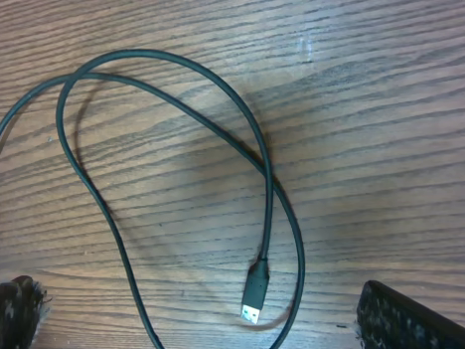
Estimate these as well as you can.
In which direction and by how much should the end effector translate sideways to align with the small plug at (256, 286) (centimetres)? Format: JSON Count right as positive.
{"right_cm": 3.4}
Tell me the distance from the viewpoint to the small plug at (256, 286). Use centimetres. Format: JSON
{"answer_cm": 21.2}
